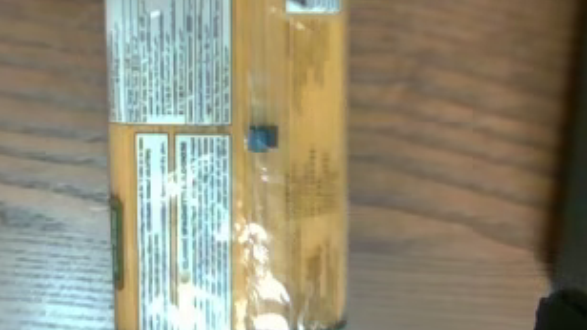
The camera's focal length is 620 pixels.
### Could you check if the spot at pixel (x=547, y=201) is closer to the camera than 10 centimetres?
no

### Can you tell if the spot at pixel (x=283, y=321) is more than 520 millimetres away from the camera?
no

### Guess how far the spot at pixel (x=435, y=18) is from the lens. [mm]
roughly 257 millimetres

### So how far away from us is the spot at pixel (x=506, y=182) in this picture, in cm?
roughly 27.8 centimetres

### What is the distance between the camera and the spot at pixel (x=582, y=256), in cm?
roughly 26.2 centimetres

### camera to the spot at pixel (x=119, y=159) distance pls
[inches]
roughly 8.6 inches

